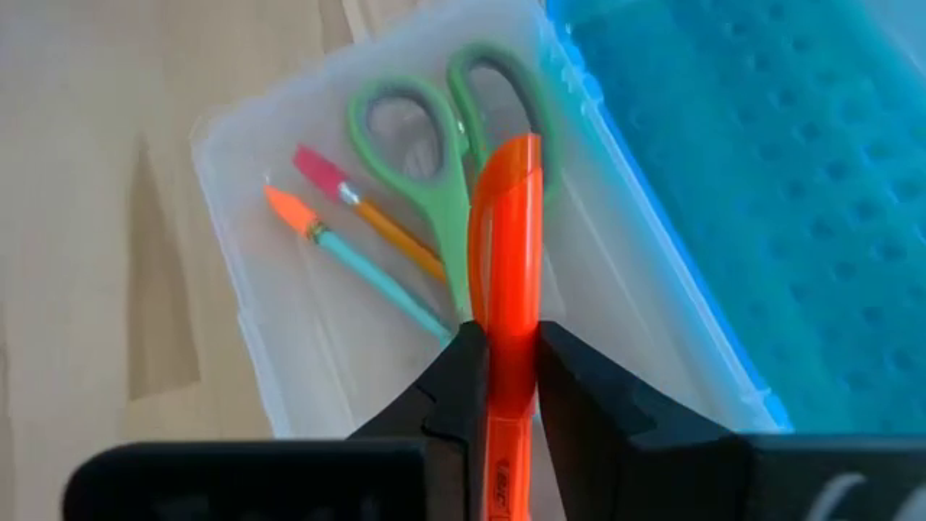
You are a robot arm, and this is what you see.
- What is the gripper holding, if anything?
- An orange-red capped pen or marker
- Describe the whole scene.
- An open plastic box with a clear base and a blue lid sits on a light wooden surface. Inside the base are green-handled scissors and two pencils with colorful eraser tips. A black gripper holds a bright orange-red pen or marker above the box.
- Project the fingertip-to-wooden pencil at (398, 239) vector onto the approach axis: how long is it? Roughly is fine. Answer in a sentence.
- The wooden pencil at (398, 239) is 79 mm ahead.
- How far is the wooden pencil at (398, 239) displaced sideways from the gripper fingers? Roughly is fine. Tell me briefly.
- Something like 38 mm to the left.
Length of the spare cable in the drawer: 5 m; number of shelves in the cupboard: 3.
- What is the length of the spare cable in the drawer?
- The spare cable in the drawer is 5 m long.
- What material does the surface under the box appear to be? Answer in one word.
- Wood
